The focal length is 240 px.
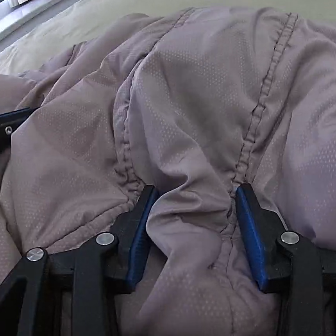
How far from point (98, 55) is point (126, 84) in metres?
0.066

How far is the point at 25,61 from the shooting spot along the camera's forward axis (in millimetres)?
352

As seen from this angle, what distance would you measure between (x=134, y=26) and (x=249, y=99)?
136mm

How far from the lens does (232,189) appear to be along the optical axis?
4.48 inches

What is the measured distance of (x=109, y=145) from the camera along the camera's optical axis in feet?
0.436

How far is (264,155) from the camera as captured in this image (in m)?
0.113

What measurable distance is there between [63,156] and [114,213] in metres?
0.044

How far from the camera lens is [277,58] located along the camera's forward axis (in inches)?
4.51

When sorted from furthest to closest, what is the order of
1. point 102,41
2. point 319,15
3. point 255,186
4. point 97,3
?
1. point 97,3
2. point 319,15
3. point 102,41
4. point 255,186

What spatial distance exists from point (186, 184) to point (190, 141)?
2.1 centimetres

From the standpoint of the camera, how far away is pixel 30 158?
0.405ft

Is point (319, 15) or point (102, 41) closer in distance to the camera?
point (102, 41)

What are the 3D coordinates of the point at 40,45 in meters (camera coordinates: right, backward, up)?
(-0.261, -0.389, 0.226)

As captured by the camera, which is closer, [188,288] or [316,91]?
[188,288]

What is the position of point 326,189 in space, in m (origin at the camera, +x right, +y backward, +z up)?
(0.063, -0.084, -0.011)

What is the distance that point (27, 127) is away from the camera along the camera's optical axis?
131 mm

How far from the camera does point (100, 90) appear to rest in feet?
0.474

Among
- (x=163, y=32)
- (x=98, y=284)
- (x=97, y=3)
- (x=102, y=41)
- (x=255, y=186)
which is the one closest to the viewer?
(x=98, y=284)

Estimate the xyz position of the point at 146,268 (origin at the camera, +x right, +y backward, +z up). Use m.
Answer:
(-0.009, -0.085, -0.037)

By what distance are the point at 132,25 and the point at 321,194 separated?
197mm

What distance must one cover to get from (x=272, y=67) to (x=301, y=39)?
0.109ft

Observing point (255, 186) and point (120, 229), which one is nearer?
point (120, 229)

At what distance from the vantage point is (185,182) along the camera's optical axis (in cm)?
10.3
